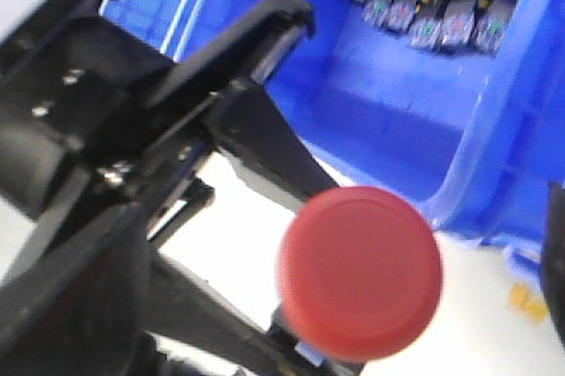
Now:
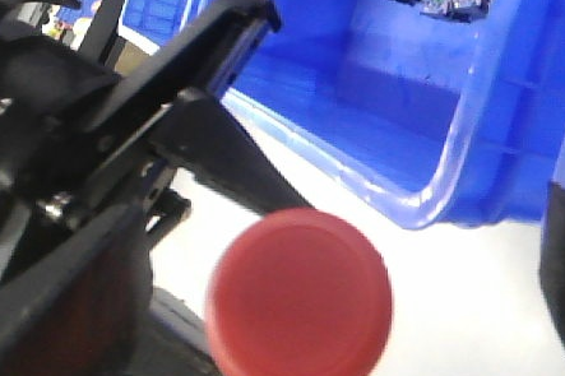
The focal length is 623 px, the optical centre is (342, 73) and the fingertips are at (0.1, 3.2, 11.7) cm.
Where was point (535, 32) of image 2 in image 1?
[540, 64]
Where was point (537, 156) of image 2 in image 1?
[534, 177]
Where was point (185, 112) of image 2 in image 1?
[238, 99]
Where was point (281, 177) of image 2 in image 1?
[320, 168]
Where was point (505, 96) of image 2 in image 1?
[510, 119]
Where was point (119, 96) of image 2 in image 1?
[174, 79]
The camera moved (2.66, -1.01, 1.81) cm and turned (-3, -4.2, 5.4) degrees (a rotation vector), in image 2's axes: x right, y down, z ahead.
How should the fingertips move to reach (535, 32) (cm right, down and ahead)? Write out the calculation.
In image 1: (540, 64)
Lens distortion: small
With the camera's turn undone = (540, 64) rotated by (3, 4.2, -5.4) degrees = (589, 9)
Parallax in x = 589 − 535 = 54 px
Pixels from centre = 589 − 342 = 247 px
Depth = (focal length × move right − pixels from centre × move ahead) ÷ parallax = (623 × 2.66 − 247 × 1.81) ÷ 54 = (1657.18 − 447.07) ÷ 54 = 1210.11 ÷ 54 = 22.4 cm
Right of the camera = (x − centre x) × depth ÷ focal length = (535 − 342) × 22.4 ÷ 623 = 6.9 cm
Down from the camera = (y − centre y) × depth ÷ focal length = (32 − 73) × 22.4 ÷ 623 = -1.5 cm
From the fingertips = (right, down, depth) − fingertips = (6.9, -1.5, 22.4) − (0.1, 3.2, 11.7) = (6.8, -4.7, 10.7) cm
Between the fingers? no
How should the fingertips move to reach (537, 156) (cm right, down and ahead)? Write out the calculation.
In image 1: (534, 177)
Lens distortion: small
With the camera's turn undone = (534, 177) rotated by (3, 4.2, -5.4) degrees = (591, 125)
Parallax in x = 591 − 537 = 54 px
Pixels from centre = 591 − 342 = 249 px
Depth = (focal length × move right − pixels from centre × move ahead) ÷ parallax = (623 × 2.66 − 249 × 1.81) ÷ 54 = (1657.18 − 450.69) ÷ 54 = 1206.49 ÷ 54 = 22.3 cm
Right of the camera = (x − centre x) × depth ÷ focal length = (537 − 342) × 22.3 ÷ 623 = 7.0 cm
Down from the camera = (y − centre y) × depth ÷ focal length = (156 − 73) × 22.3 ÷ 623 = 3.0 cm
From the fingertips = (right, down, depth) − fingertips = (7.0, 3.0, 22.3) − (0.1, 3.2, 11.7) = (6.9, -0.2, 10.6) cm
Between the fingers? no
